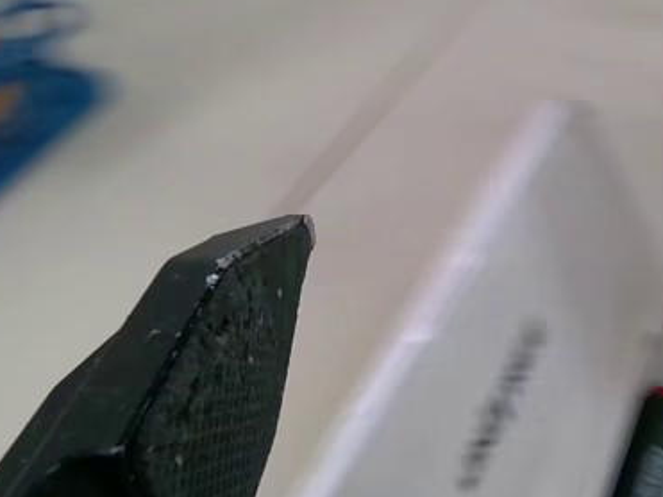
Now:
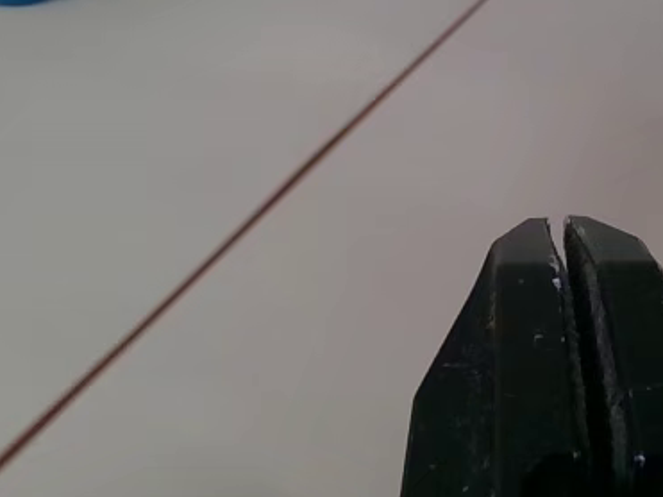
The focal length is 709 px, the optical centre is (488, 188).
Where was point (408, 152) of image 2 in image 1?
hidden
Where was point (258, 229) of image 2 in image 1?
hidden
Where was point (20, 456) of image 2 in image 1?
out of view
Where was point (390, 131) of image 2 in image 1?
hidden
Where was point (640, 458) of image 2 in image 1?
on the gripper
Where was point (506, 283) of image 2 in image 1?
on the gripper
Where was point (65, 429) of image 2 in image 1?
out of view
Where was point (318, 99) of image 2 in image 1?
hidden
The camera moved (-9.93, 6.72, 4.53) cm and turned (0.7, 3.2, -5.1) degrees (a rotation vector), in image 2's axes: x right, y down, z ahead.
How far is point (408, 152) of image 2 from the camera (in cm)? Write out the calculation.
In image 1: hidden, so can't triangulate
Estimated depth ~ 20.5 cm
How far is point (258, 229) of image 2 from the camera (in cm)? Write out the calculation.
In image 1: hidden, so can't triangulate
Estimated depth ~ 17.6 cm
